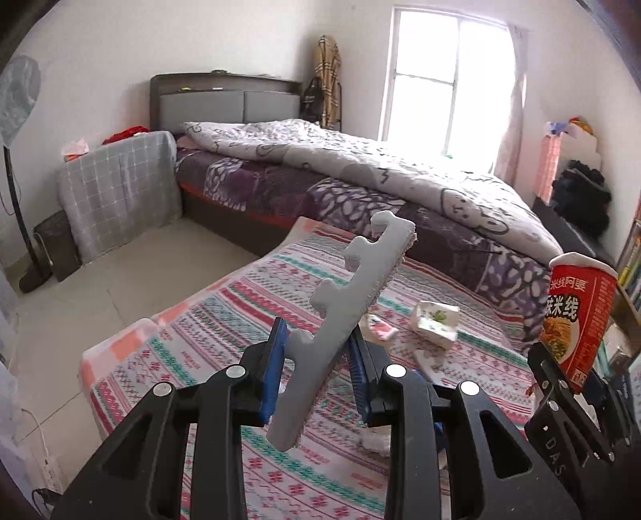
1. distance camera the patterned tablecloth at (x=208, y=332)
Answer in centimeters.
34.9 centimeters
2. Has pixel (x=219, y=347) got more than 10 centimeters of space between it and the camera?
yes
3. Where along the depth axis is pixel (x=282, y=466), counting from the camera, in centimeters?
20.4 centimeters
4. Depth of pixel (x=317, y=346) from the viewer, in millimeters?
104 millimeters
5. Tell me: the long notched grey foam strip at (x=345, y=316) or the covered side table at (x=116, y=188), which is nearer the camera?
the long notched grey foam strip
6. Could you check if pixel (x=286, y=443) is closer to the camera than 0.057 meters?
no
